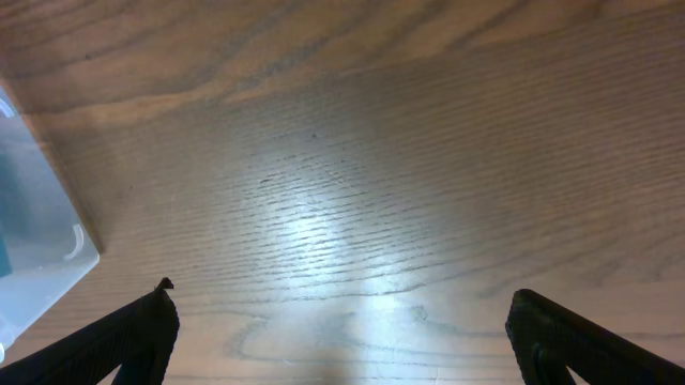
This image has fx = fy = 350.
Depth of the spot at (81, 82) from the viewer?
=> about 23.3cm
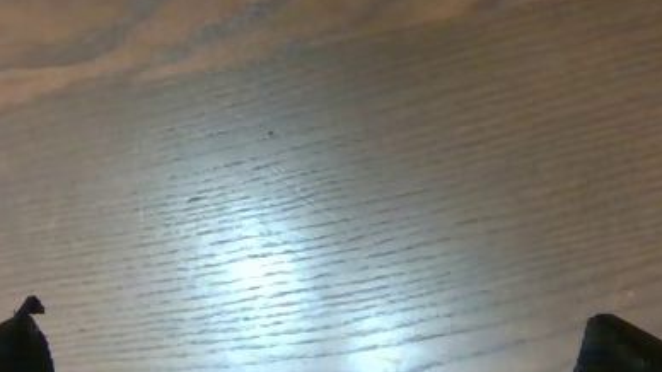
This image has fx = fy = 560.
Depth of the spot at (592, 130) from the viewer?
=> about 22.5cm
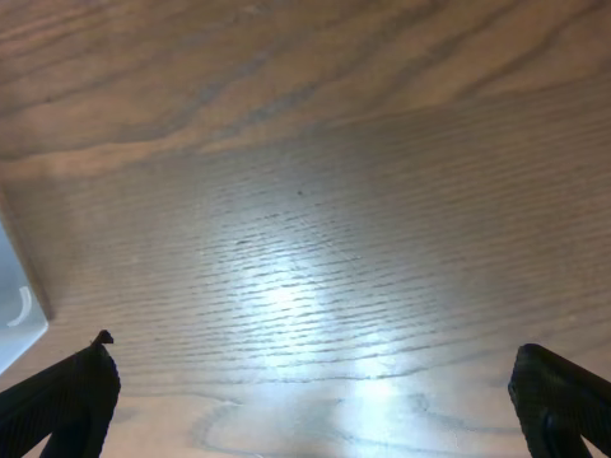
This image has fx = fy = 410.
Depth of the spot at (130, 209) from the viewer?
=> about 25.8cm
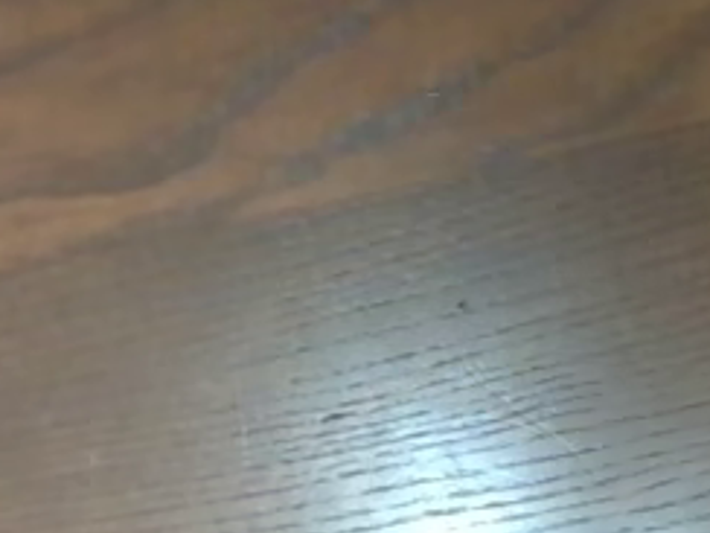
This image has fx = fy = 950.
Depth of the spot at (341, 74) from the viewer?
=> about 23.5cm
